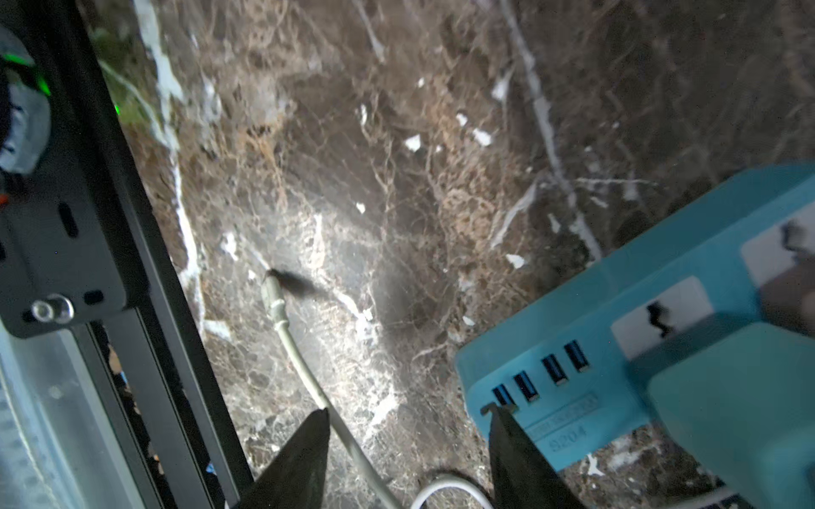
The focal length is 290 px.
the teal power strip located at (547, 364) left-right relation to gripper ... right
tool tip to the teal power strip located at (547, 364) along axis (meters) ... 0.020
